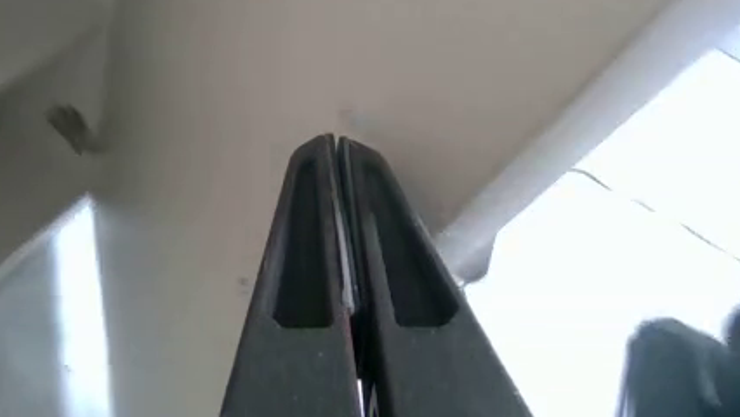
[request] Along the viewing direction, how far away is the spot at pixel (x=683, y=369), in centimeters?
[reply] Roughly 49.3 centimeters.
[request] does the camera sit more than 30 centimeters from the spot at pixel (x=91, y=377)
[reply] Yep.
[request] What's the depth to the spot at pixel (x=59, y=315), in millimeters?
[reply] Looks like 701 millimeters.
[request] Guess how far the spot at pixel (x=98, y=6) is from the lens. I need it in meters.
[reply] Roughly 0.464 meters.
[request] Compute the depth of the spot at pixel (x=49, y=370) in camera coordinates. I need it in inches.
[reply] Close to 26.2 inches.
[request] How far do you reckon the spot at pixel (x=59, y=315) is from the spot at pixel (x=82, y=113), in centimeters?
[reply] It comes to 30.0 centimeters.
